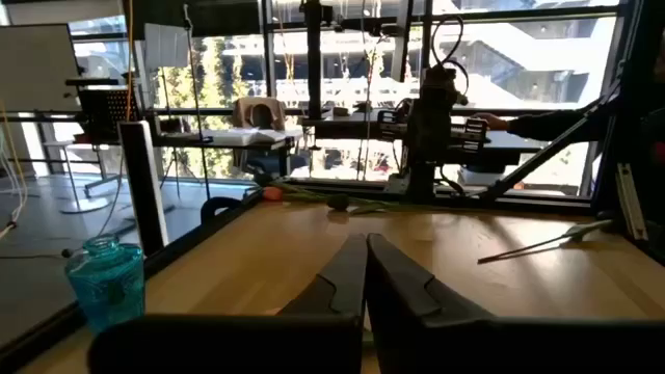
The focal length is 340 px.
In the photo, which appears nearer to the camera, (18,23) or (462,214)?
(462,214)

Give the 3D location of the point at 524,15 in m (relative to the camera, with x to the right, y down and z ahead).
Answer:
(1.628, -1.512, 2.875)

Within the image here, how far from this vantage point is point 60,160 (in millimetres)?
3667

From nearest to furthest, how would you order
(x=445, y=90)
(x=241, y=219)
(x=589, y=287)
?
(x=589, y=287) < (x=445, y=90) < (x=241, y=219)

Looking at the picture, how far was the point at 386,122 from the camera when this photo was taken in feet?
1.969

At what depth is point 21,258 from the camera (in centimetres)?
232.3

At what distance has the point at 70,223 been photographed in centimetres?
288.8

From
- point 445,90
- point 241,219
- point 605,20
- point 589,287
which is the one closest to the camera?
point 589,287

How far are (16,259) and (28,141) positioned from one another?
212.0 cm

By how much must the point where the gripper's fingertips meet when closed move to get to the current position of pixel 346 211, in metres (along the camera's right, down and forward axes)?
(0.013, 0.026, 0.609)

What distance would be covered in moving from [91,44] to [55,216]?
71.39 inches

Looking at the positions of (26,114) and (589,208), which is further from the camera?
(26,114)

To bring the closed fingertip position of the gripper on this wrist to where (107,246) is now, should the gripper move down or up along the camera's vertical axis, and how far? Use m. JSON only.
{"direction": "down", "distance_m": 0.041}

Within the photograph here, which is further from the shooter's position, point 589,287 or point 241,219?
point 241,219

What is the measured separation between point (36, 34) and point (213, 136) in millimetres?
2755

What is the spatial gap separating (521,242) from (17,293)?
8.487 ft

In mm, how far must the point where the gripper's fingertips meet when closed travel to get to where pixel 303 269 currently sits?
397

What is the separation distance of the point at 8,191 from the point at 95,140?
2.377m

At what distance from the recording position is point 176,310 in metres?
0.400

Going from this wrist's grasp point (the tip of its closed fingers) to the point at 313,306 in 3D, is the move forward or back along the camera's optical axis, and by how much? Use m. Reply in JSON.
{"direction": "back", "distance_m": 0.049}

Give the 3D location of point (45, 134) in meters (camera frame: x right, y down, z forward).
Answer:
(-3.221, -0.616, 3.687)

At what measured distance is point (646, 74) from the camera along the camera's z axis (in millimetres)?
592

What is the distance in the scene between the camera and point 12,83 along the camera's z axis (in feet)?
11.218

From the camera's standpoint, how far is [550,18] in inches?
112.07

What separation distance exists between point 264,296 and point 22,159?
479.8cm

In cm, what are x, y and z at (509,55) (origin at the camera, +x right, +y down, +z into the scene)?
(155.5, -120.3, 298.2)

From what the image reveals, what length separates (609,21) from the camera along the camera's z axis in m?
2.753
